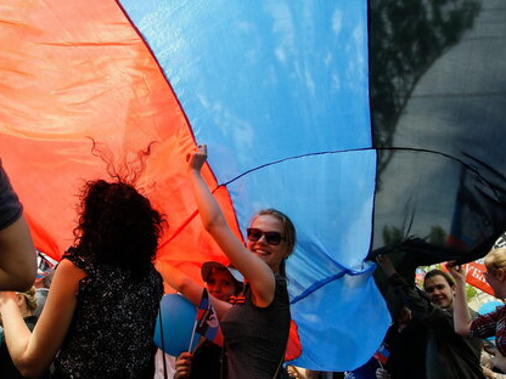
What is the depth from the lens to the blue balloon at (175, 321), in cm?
229.3
